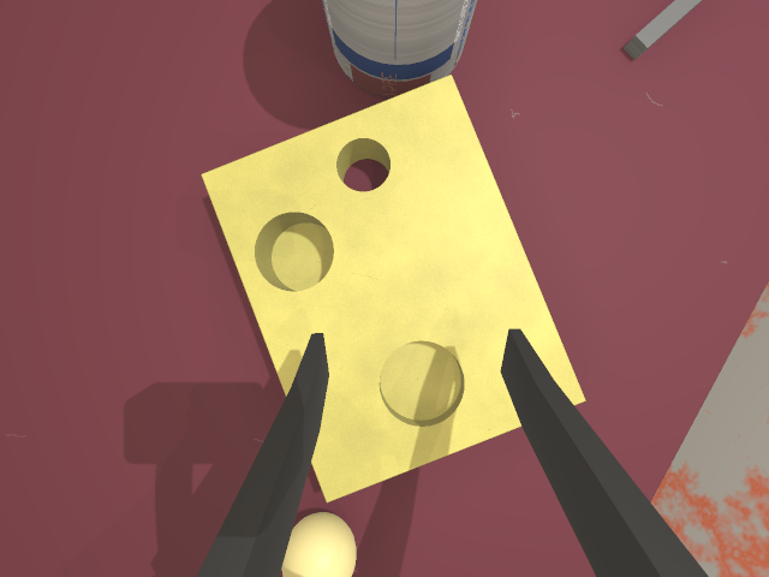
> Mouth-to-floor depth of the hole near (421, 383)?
0.9 cm.
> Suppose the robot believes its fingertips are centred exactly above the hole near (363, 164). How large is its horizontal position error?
8.8 cm.
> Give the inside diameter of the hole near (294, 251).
3.9 cm.
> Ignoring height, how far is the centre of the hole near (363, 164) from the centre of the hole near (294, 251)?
5.4 cm.
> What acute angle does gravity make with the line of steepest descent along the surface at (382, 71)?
0°.
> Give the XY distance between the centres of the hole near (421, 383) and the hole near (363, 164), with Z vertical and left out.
10.9 cm.
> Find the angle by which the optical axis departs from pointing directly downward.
2°.
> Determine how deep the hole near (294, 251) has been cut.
2.5 cm.
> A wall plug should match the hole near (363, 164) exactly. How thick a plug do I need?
2.6 cm.
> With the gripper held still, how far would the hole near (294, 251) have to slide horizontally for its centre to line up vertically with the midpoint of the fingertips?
7.1 cm.
